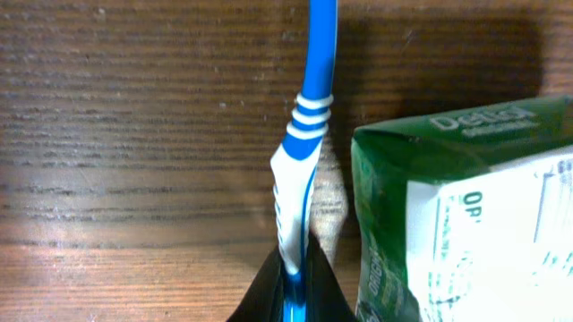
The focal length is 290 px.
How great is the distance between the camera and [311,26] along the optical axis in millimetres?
65

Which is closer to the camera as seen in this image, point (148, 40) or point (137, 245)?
point (148, 40)

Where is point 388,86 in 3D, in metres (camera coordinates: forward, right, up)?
(0.073, 0.026, 0.019)

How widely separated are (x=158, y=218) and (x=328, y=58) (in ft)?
0.218

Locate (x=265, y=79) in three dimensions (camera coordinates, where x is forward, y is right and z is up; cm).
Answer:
(7.1, -0.5, 2.0)

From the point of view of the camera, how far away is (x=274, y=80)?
71mm

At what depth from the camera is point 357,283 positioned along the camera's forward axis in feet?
0.335

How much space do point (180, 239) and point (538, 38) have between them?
11.1 centimetres

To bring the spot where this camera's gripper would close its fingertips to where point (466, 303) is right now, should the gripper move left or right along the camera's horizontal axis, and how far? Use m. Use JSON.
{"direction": "right", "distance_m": 0.038}

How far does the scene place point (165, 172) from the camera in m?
0.081

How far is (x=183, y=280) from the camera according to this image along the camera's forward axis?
0.099 metres

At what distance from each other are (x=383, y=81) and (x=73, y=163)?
8.5 centimetres

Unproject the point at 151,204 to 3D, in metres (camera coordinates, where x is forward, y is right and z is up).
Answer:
(0.085, -0.039, -0.013)

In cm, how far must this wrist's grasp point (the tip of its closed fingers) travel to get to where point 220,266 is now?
2.1

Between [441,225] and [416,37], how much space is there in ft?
0.146

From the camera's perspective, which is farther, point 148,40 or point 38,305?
point 38,305

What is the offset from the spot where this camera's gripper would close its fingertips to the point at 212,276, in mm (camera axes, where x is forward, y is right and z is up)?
(4, -24, -5)

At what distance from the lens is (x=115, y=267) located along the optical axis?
95mm

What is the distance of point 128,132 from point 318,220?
5.9 centimetres

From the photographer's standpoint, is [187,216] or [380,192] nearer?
[380,192]

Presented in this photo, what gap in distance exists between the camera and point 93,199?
0.273 feet

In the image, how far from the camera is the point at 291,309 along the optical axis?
88 millimetres

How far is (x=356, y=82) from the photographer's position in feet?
0.237
